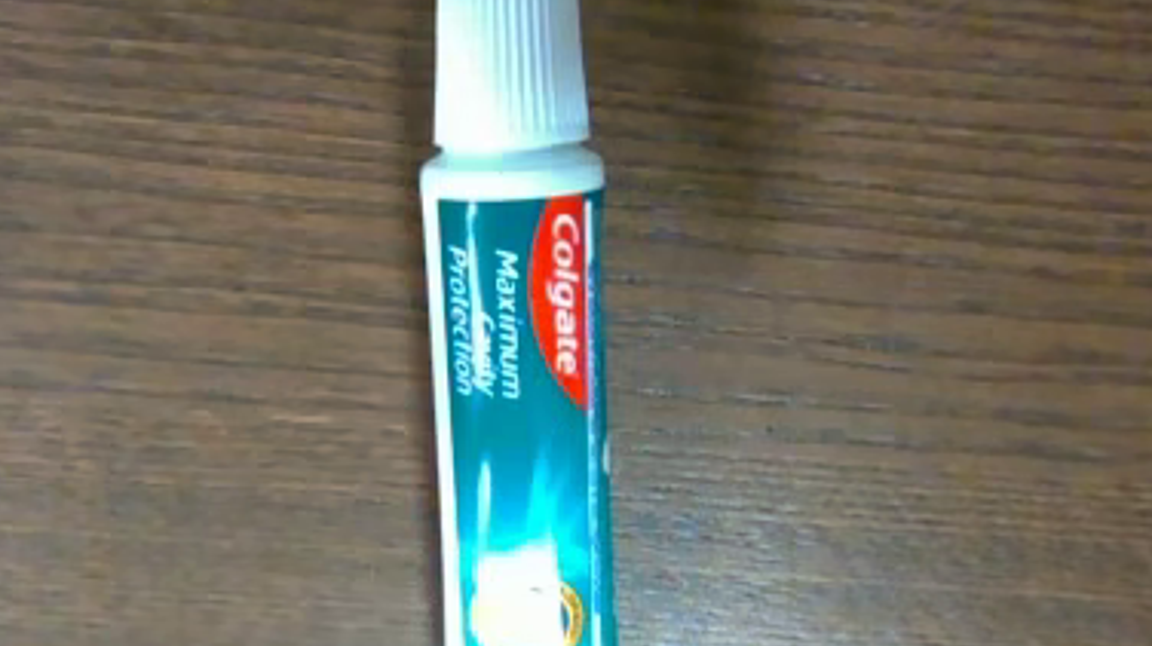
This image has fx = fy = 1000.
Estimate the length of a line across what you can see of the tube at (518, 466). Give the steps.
Physical span ≈ 2.1 cm
Edge pixels: (438, 469), (606, 464)
Apparent span = √((606 − 438)² + (469 − 464)²) = 168 px
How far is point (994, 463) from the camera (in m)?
0.147
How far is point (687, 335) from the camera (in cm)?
14.0
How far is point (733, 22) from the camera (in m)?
0.128
